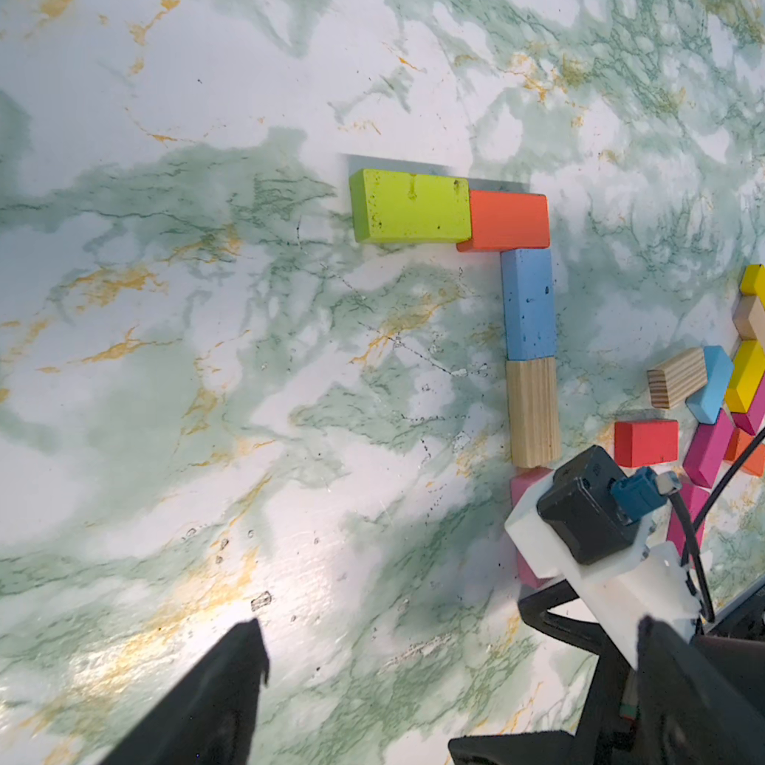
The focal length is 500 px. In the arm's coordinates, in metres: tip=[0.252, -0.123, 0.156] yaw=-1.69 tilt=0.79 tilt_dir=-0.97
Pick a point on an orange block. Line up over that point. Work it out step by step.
Orange block: pixel (508, 215)
Where the gripper would land: (236, 504)
Gap right in the picture ≈ 0.138 m
Gap up in the picture ≈ 0.133 m
Picture right, in the arm's axes = (cos(yaw), sin(yaw)) = (cos(-1.69), sin(-1.69)) = (-0.119, -0.993)
Picture up, in the arm's axes = (-sin(yaw), cos(yaw)) = (0.993, -0.119)
Move = gap right · picture right + gap up · picture up = 0.138 · (-0.119, -0.993) + 0.133 · (0.993, -0.119) = (0.116, -0.153) m
Target = tip + move = (0.252, -0.123) + (0.116, -0.153) = (0.368, -0.276) m
Length of the move = √(0.116² + (-0.153)²) = 0.192 m
Lined up before the move (within 0.02 m)? 0.192 ≥ 0.02, so no
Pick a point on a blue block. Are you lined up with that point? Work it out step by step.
Blue block: pixel (528, 282)
Where the gripper would land: (236, 504)
Gap right in the picture ≈ 0.155 m
Gap up in the picture ≈ 0.100 m
Picture right, in the arm's axes = (cos(yaw), sin(yaw)) = (cos(-1.69), sin(-1.69)) = (-0.119, -0.993)
Picture up, in the arm's axes = (-sin(yaw), cos(yaw)) = (0.993, -0.119)
Move = gap right · picture right + gap up · picture up = 0.155 · (-0.119, -0.993) + 0.100 · (0.993, -0.119) = (0.081, -0.166) m
Target = tip + move = (0.252, -0.123) + (0.081, -0.166) = (0.333, -0.289) m
Length of the move = √(0.081² + (-0.166)²) = 0.185 m
Lined up (within 0.02 m)? 0.185 ≥ 0.02, so no
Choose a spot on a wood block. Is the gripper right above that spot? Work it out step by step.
Wood block: pixel (410, 208)
Where the gripper would land: (236, 504)
Gap right in the picture ≈ 0.074 m
Gap up in the picture ≈ 0.125 m
Picture right, in the arm's axes = (cos(yaw), sin(yaw)) = (cos(-1.69), sin(-1.69)) = (-0.119, -0.993)
Picture up, in the arm's axes = (-sin(yaw), cos(yaw)) = (0.993, -0.119)
Move = gap right · picture right + gap up · picture up = 0.074 · (-0.119, -0.993) + 0.125 · (0.993, -0.119) = (0.115, -0.088) m
Target = tip + move = (0.252, -0.123) + (0.115, -0.088) = (0.367, -0.211) m
Length of the move = √(0.115² + (-0.088)²) = 0.145 m
Lined up (within 0.02 m)? 0.145 ≥ 0.02, so no
